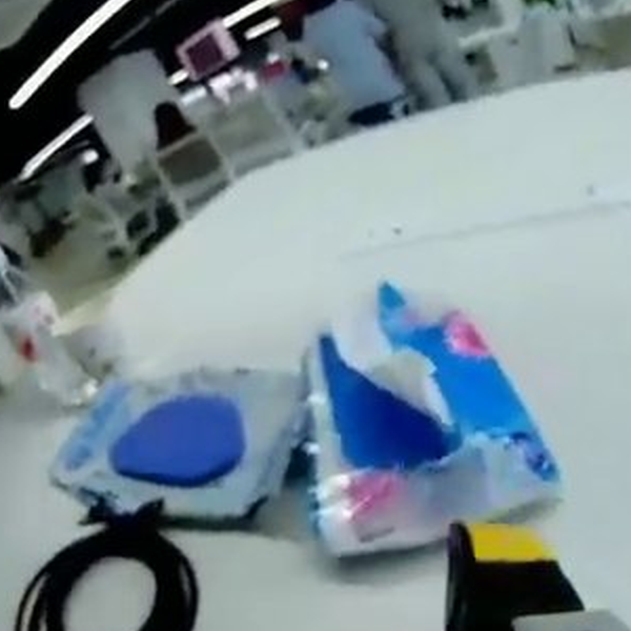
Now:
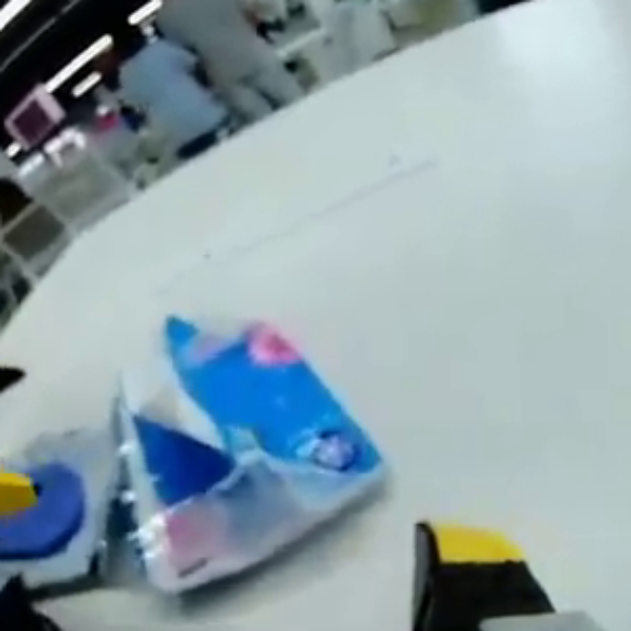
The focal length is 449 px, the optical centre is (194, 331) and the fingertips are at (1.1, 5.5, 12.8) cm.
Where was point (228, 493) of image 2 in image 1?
[439, 470]
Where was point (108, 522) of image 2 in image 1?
[285, 470]
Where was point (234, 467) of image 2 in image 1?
[457, 448]
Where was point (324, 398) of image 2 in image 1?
[513, 400]
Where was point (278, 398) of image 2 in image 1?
[471, 389]
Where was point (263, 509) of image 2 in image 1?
[461, 493]
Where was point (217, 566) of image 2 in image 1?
[404, 536]
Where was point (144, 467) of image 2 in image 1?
[330, 423]
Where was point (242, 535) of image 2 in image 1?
[438, 513]
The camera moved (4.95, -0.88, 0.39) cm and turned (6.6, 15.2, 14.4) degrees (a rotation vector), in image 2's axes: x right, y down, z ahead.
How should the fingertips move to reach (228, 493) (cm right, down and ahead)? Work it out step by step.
Match in image 1: (439, 470)
Lens distortion: too large to triangulate
Estimated depth: about 14.4 cm
Right of the camera: about 1.1 cm
Down from the camera: about 5.5 cm
Offset = (right, down, depth) - fingertips = (1.1, 5.5, 14.4) - (1.1, 5.5, 12.8) = (0.0, 0.0, 1.6) cm
Between the fingers? no
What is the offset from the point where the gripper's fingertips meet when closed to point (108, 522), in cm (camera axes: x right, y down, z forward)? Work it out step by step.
Match in image 1: (285, 470)
Lens distortion: too large to triangulate
Estimated depth: about 22.0 cm
Right of the camera: about -4.6 cm
Down from the camera: about 10.2 cm
Offset = (right, down, depth) - fingertips = (-4.6, 10.2, 22.0) - (1.1, 5.5, 12.8) = (-5.7, 4.7, 9.2) cm
Between the fingers? no
